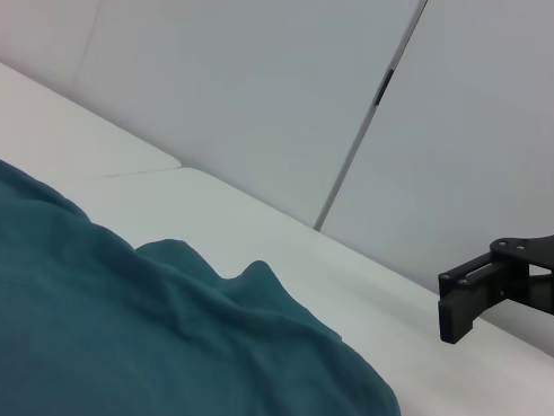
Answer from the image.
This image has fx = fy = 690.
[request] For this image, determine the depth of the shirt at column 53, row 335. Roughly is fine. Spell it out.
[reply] Thirty-seven centimetres.
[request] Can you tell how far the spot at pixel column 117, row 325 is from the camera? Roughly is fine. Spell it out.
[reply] Forty centimetres.
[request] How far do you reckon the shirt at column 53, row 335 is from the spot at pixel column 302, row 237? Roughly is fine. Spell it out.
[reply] Forty-two centimetres.
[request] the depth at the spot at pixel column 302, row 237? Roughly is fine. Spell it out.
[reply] Seventy-six centimetres.
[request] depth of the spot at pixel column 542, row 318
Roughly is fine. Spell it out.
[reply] Seventy-five centimetres.
